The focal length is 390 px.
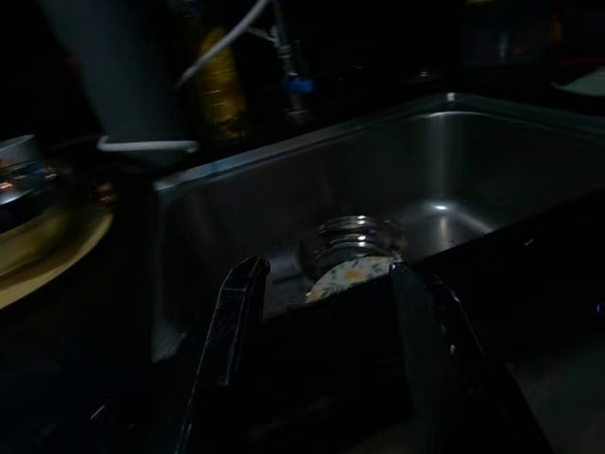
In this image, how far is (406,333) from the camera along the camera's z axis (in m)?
0.095

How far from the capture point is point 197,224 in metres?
0.547

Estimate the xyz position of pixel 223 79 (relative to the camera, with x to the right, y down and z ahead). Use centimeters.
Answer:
(-12.5, -21.8, 58.2)

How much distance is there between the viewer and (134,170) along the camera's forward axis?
54.9 cm

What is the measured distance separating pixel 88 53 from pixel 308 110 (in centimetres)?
31.6

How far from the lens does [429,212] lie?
664 mm

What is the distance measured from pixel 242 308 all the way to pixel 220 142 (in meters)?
0.558

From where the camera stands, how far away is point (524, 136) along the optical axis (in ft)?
1.676

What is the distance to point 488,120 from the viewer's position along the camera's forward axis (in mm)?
557

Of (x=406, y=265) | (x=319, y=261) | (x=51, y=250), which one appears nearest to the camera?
(x=406, y=265)

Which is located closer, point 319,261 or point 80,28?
point 80,28

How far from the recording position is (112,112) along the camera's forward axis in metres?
0.501

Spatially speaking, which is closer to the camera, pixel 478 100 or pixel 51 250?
pixel 51 250

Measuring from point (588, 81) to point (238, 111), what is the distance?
1.577ft

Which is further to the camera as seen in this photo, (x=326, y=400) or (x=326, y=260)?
(x=326, y=260)

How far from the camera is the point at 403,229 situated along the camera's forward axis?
0.594 m

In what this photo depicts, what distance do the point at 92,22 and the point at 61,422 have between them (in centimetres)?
43.9

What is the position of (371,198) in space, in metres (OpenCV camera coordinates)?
(0.111, -0.043, 0.651)

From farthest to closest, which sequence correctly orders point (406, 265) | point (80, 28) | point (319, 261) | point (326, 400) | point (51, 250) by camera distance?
point (319, 261) → point (80, 28) → point (51, 250) → point (326, 400) → point (406, 265)

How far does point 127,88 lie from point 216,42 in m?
0.153

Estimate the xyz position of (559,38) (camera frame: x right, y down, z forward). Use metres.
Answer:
(0.415, -0.303, 0.624)

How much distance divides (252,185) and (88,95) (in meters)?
0.248

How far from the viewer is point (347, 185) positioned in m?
0.632
